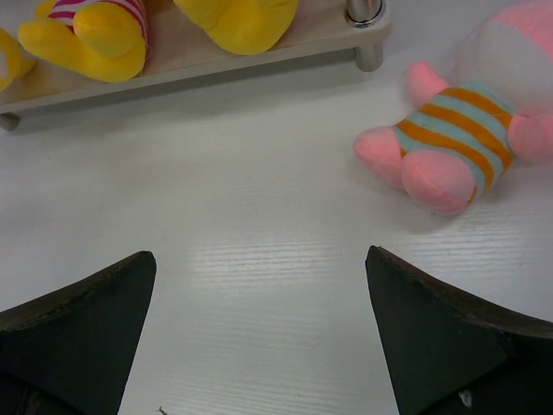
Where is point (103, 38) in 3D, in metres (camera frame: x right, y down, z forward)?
(-0.130, -0.128, 0.275)

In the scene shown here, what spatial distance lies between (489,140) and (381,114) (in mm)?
111

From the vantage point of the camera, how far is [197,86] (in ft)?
1.303

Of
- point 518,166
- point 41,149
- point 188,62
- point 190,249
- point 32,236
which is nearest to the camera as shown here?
point 518,166

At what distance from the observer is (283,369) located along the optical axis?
0.991 ft

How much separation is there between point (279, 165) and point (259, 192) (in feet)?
0.102

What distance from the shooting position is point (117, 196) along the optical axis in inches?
15.57

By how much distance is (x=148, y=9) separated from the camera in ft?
1.169

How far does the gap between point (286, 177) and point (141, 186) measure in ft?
0.526

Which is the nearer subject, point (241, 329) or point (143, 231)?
point (241, 329)

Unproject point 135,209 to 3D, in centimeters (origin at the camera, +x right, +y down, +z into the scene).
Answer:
(-14.8, 0.2, 38.4)

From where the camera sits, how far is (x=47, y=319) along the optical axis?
0.261 feet

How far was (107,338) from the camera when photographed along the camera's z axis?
105 mm

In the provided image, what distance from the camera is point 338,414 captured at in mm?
282

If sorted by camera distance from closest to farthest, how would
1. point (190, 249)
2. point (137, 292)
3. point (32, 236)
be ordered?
point (137, 292) → point (190, 249) → point (32, 236)

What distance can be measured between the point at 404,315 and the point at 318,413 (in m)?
0.222

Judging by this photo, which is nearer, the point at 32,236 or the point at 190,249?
the point at 190,249

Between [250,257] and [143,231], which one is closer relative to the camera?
[250,257]

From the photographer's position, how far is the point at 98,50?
11.27 inches

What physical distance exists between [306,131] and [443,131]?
13.3 cm

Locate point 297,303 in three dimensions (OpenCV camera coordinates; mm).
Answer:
(18, 81, 311)

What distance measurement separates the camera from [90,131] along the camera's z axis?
16.91 inches

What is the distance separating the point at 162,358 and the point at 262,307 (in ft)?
0.354
